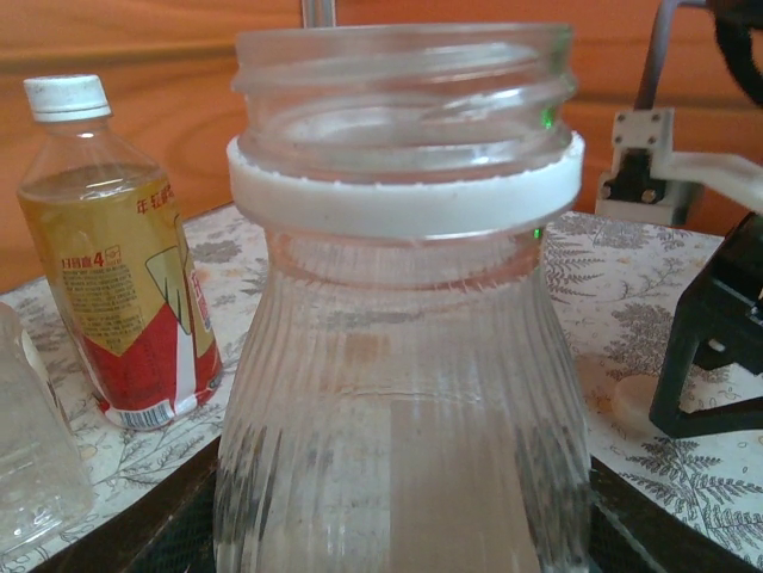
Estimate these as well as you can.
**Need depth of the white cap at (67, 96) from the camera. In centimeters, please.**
19.7 cm.

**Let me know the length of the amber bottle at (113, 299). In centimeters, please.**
18.0 cm.

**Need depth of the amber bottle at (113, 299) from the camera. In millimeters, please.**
222 mm.

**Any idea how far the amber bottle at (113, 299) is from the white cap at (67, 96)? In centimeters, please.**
9.1 cm.

